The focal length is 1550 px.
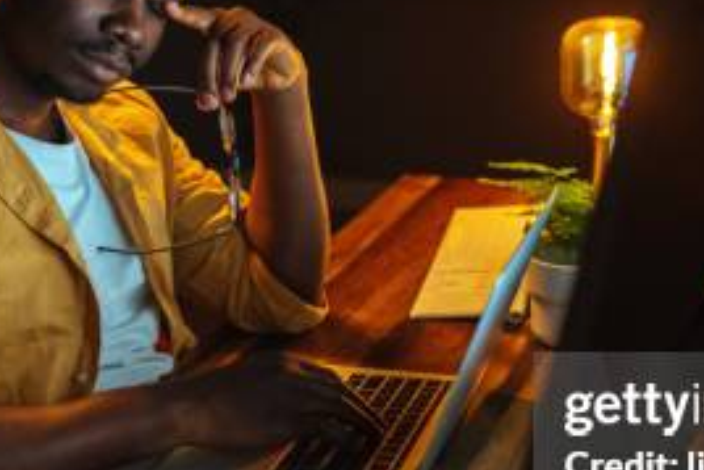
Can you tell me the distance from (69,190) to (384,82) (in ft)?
10.9

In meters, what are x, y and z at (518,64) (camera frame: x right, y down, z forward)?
(0.50, -0.52, 4.69)

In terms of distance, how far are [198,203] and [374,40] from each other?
308cm

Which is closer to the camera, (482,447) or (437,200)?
(482,447)

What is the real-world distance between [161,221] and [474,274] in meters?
0.37

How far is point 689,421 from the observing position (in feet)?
4.05

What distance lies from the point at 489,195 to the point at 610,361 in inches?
54.2

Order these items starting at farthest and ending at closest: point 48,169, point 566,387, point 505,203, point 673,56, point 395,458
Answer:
point 505,203, point 48,169, point 395,458, point 566,387, point 673,56

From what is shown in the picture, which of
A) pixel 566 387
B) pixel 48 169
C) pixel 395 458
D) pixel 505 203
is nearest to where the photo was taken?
pixel 566 387

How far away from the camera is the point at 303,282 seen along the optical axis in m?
1.72

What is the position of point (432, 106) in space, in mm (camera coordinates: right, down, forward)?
(250, -401, 4836)

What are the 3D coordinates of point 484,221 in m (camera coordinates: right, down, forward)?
(0.18, -0.02, 2.07)

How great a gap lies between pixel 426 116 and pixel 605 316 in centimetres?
410

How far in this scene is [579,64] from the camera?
1828mm

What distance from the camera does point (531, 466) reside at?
771mm

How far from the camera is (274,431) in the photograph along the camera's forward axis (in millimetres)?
1327

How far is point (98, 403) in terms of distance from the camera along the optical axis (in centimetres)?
130

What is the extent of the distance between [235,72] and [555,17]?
3.14m

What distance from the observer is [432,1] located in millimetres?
4758

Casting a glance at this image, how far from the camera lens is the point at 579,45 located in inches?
71.7

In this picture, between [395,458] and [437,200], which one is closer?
[395,458]

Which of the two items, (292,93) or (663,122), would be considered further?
(292,93)

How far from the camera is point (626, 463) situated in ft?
3.80
